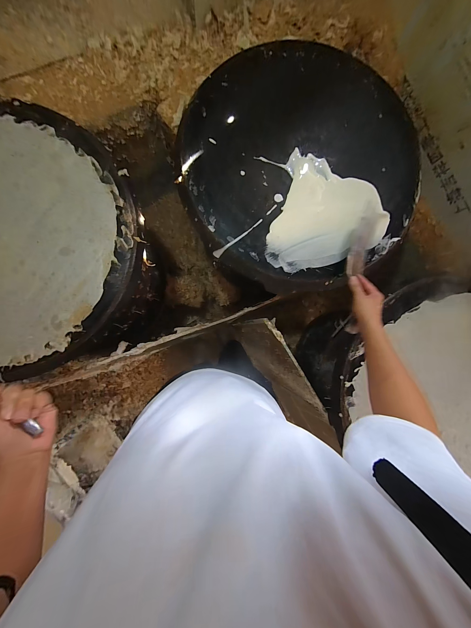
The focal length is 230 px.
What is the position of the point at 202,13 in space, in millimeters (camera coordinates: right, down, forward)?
(-90, -817, 624)

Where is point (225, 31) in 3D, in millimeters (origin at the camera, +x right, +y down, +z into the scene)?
(-28, -808, 656)

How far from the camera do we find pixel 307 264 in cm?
55.7

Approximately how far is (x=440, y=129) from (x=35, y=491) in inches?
47.57

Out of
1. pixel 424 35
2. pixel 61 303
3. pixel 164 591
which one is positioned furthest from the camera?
pixel 424 35

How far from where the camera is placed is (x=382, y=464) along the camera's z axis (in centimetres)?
20.2

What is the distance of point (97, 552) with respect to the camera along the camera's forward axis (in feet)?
0.506

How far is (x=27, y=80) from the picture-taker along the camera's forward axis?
0.626 meters

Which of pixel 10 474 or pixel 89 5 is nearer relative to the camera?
pixel 10 474

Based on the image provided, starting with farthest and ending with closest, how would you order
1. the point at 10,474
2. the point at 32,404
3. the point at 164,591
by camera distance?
the point at 32,404
the point at 10,474
the point at 164,591

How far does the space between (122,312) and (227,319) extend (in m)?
0.355

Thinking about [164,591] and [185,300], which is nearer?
[164,591]

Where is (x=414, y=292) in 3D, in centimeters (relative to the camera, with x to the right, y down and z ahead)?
(44.4, -5.3, 56.8)

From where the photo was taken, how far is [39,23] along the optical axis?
549 mm

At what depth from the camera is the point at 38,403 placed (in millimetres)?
293

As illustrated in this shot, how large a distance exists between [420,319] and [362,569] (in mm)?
598

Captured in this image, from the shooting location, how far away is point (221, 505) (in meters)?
0.180

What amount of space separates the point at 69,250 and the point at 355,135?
0.736m

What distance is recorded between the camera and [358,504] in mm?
177

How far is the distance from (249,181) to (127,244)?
0.321 meters

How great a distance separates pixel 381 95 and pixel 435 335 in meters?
0.624

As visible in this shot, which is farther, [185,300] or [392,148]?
[185,300]

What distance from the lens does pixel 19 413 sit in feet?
0.900
